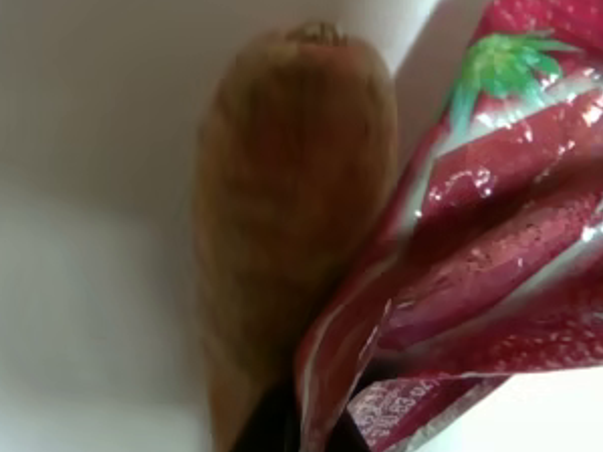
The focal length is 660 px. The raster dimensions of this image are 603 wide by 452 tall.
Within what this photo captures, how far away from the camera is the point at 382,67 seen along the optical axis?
105 mm

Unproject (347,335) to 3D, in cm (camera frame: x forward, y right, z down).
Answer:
(10.0, 0.7, 1.6)

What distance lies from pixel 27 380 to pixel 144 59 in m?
0.065

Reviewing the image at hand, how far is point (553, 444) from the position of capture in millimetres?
128

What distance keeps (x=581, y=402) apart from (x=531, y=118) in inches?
2.25

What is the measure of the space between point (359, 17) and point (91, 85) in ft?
0.146

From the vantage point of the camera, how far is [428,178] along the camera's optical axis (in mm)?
106

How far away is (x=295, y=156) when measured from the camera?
10.3 centimetres

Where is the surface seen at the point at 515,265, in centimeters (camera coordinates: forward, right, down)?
(10.7, 3.5, 0.6)

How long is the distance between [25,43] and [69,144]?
0.017 m

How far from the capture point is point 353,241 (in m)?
0.106

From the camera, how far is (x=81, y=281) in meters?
0.118

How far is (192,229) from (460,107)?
0.049m

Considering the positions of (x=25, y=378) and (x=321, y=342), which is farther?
(x=25, y=378)

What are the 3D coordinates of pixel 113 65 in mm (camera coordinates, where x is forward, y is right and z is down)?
(103, -30, -26)

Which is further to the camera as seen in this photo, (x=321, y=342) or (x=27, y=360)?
(x=27, y=360)

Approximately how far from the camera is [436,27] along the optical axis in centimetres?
10.5

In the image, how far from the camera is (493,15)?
3.89 inches

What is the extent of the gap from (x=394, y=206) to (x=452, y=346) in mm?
25

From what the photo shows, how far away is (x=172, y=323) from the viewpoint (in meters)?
0.122
